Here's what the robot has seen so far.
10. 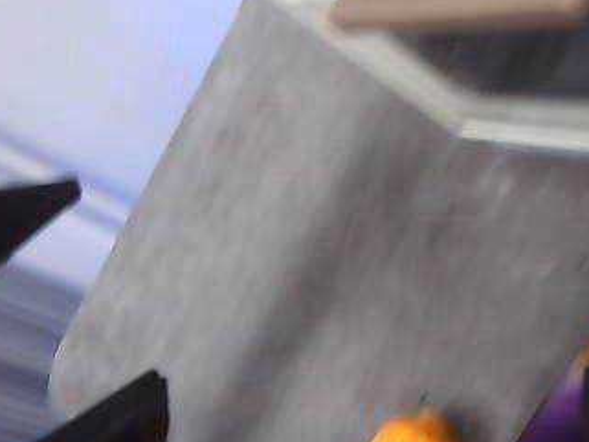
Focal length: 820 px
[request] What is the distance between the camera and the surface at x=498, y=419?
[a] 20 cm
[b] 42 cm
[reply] [b]
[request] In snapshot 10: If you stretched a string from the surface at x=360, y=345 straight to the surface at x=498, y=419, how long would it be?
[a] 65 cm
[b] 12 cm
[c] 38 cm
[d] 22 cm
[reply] [b]
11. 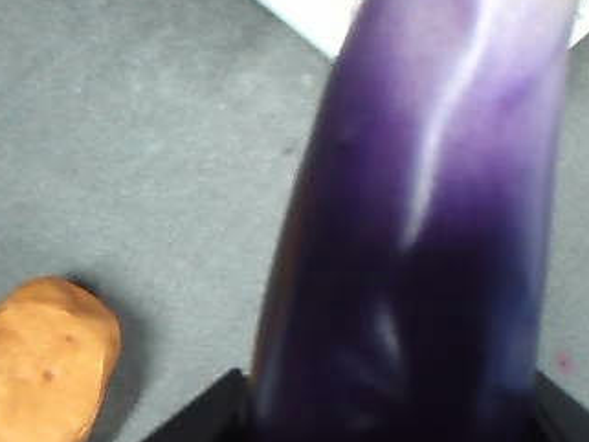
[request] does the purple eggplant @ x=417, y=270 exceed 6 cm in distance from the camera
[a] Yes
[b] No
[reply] [a]
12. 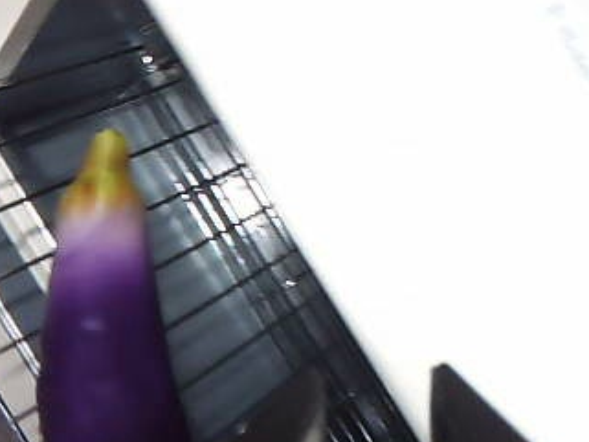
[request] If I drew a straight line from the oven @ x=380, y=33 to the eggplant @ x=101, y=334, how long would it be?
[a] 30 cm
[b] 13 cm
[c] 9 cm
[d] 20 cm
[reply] [b]
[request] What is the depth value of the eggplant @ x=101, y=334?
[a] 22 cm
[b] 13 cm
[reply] [a]
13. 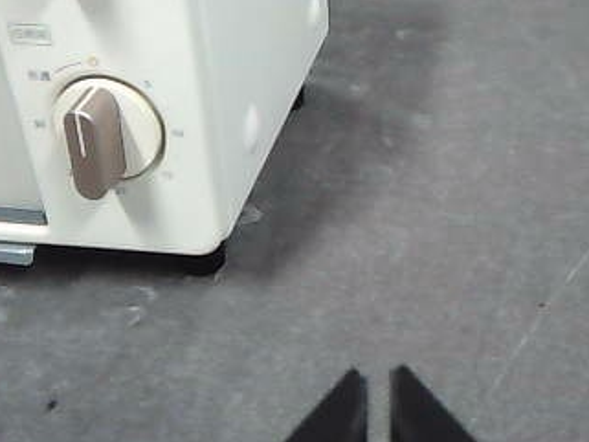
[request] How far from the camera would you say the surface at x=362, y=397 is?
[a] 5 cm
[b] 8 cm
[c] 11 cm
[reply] [c]
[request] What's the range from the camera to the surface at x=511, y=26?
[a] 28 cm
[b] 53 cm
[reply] [b]
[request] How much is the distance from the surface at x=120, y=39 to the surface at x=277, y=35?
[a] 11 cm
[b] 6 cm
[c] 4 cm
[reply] [a]
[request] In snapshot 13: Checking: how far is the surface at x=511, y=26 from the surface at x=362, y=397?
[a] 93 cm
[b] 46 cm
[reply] [b]
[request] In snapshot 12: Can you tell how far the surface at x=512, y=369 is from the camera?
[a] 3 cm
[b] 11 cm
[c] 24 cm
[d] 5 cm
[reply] [c]
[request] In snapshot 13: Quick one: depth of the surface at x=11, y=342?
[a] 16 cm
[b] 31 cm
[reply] [b]
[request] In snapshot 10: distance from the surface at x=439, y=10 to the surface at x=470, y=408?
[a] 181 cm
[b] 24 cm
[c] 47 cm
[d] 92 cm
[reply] [b]
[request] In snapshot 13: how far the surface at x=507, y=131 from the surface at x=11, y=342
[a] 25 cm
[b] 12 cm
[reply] [a]
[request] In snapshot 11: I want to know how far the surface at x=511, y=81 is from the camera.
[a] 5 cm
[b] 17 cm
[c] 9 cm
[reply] [c]
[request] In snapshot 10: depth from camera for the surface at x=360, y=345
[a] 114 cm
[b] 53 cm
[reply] [b]
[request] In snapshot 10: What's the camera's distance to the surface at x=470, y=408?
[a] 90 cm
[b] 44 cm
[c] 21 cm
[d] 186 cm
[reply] [b]
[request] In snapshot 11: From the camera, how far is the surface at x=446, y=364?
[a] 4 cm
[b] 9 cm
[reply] [b]
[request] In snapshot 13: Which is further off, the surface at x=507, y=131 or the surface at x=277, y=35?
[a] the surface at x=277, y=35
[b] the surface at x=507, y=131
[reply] [b]
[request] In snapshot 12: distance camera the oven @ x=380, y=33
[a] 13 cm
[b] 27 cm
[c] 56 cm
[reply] [b]
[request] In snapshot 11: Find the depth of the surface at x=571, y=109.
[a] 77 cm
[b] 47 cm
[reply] [b]
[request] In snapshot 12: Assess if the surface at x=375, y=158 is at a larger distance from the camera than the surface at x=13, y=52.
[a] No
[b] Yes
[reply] [a]
